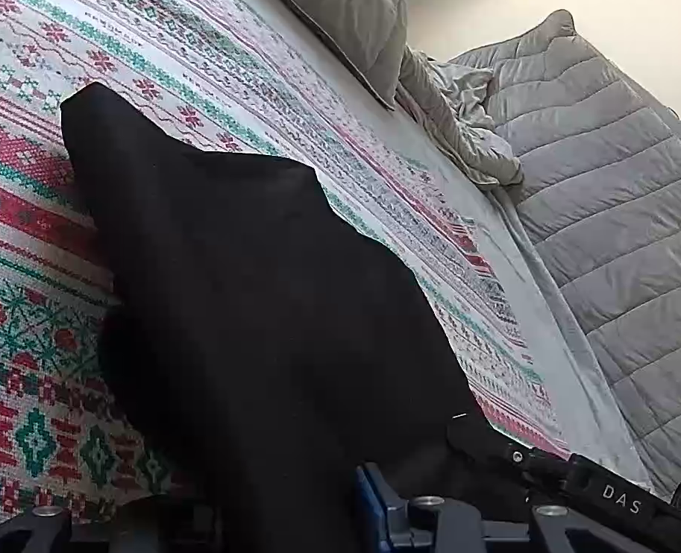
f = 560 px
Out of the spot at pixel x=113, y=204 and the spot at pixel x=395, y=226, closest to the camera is the spot at pixel x=113, y=204.
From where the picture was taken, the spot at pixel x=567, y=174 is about 52.1 inches away.
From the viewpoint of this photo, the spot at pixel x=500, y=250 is 42.1 inches away.
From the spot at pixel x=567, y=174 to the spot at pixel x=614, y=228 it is 7.9 inches.
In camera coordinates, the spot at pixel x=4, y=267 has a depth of 5.0 inches.
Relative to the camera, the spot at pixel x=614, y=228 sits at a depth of 47.4 inches.
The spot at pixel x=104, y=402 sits 5.1 inches from the camera.
